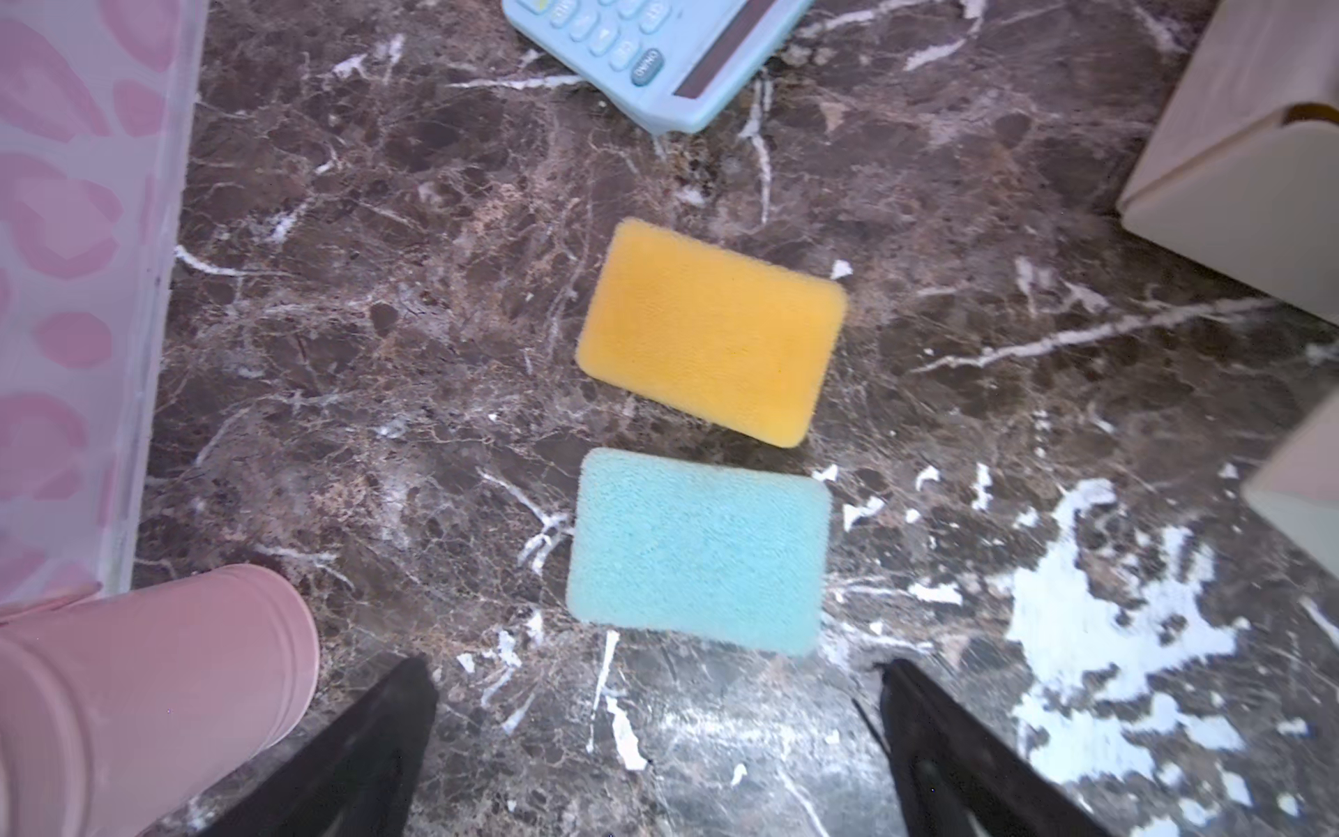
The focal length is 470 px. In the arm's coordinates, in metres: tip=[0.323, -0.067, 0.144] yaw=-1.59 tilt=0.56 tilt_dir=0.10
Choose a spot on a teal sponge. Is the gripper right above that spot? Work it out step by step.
Teal sponge: pixel (699, 552)
Where the gripper would land: (674, 565)
Gap right in the image ≈ 0.011 m
Gap up in the image ≈ 0.005 m
Image right, in the arm's axes = (cos(yaw), sin(yaw)) = (cos(-1.59), sin(-1.59)) = (-0.019, -1.000)
Image up, in the arm's axes = (-sin(yaw), cos(yaw)) = (1.000, -0.019)
Move = gap right · image right + gap up · image up = 0.011 · (-0.019, -1.000) + 0.005 · (1.000, -0.019) = (0.005, -0.011) m
New position = tip + move = (0.323, -0.067) + (0.005, -0.011) = (0.328, -0.078) m
Length of the move = √(0.005² + (-0.011)²) = 0.012 m
Lined up (within 0.02 m)? 0.012 < 0.02, so yes
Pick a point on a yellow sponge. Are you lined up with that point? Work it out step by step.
Yellow sponge: pixel (710, 330)
Where the gripper would land: (674, 565)
Gap right in the image ≈ 0.016 m
Gap up in the image ≈ 0.096 m
Image right, in the arm's axes = (cos(yaw), sin(yaw)) = (cos(-1.59), sin(-1.59)) = (-0.019, -1.000)
Image up, in the arm's axes = (-sin(yaw), cos(yaw)) = (1.000, -0.019)
Move = gap right · image right + gap up · image up = 0.016 · (-0.019, -1.000) + 0.096 · (1.000, -0.019) = (0.096, -0.018) m
New position = tip + move = (0.323, -0.067) + (0.096, -0.018) = (0.419, -0.085) m
Length of the move = √(0.096² + (-0.018)²) = 0.098 m
Lined up (within 0.02 m)? 0.098 ≥ 0.02, so no
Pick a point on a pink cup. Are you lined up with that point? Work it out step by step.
Pink cup: pixel (145, 674)
Where the gripper would land: (674, 565)
Gap right in the image ≈ -0.195 m
Gap up in the image ≈ -0.031 m
Image right, in the arm's axes = (cos(yaw), sin(yaw)) = (cos(-1.59), sin(-1.59)) = (-0.019, -1.000)
Image up, in the arm's axes = (-sin(yaw), cos(yaw)) = (1.000, -0.019)
Move = gap right · image right + gap up · image up = -0.195 · (-0.019, -1.000) + (-0.031) · (1.000, -0.019) = (-0.027, 0.196) m
New position = tip + move = (0.323, -0.067) + (-0.027, 0.196) = (0.296, 0.129) m
Length of the move = √((-0.027)² + 0.196²) = 0.198 m
Lined up (within 0.02 m)? 0.198 ≥ 0.02, so no
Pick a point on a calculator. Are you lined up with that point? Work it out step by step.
Calculator: pixel (653, 51)
Where the gripper would land: (674, 565)
Gap right in the image ≈ -0.008 m
Gap up in the image ≈ 0.219 m
Image right, in the arm's axes = (cos(yaw), sin(yaw)) = (cos(-1.59), sin(-1.59)) = (-0.019, -1.000)
Image up, in the arm's axes = (-sin(yaw), cos(yaw)) = (1.000, -0.019)
Move = gap right · image right + gap up · image up = -0.008 · (-0.019, -1.000) + 0.219 · (1.000, -0.019) = (0.219, 0.004) m
New position = tip + move = (0.323, -0.067) + (0.219, 0.004) = (0.542, -0.063) m
Length of the move = √(0.219² + 0.004²) = 0.219 m
Lined up (within 0.02 m)? 0.219 ≥ 0.02, so no
